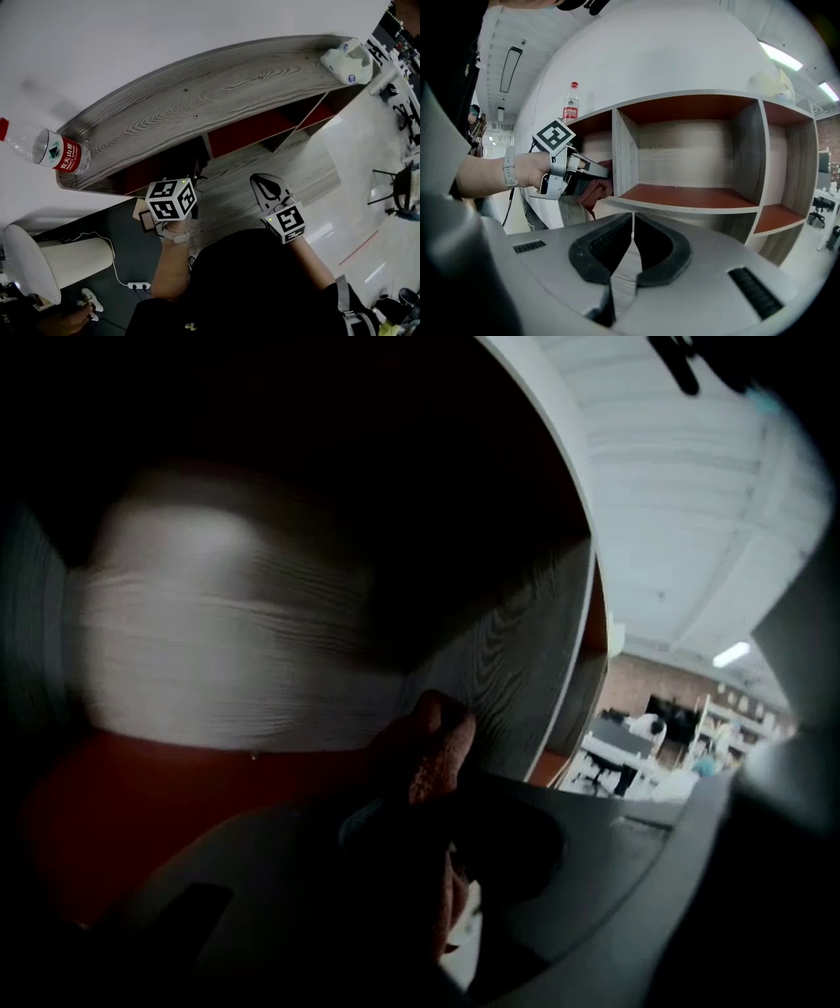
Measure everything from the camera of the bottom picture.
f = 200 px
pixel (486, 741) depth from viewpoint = 12.2 cm
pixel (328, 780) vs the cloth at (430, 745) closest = the cloth at (430, 745)
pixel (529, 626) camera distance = 10.6 cm
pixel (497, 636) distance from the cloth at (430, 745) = 8.1 cm
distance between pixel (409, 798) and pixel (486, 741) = 6.4 cm
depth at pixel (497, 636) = 12.3 cm
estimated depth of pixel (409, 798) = 8.1 cm
